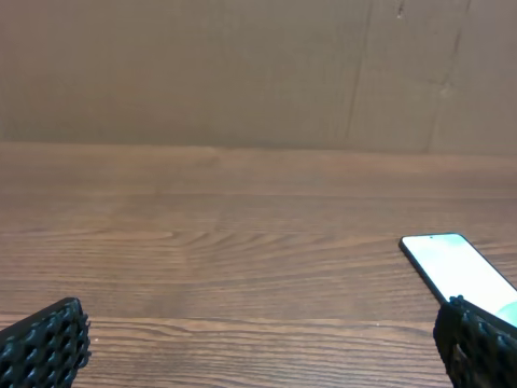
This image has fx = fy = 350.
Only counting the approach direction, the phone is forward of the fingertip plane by 20.3 centimeters.
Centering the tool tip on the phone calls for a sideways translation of 19.8 centimeters to the right.
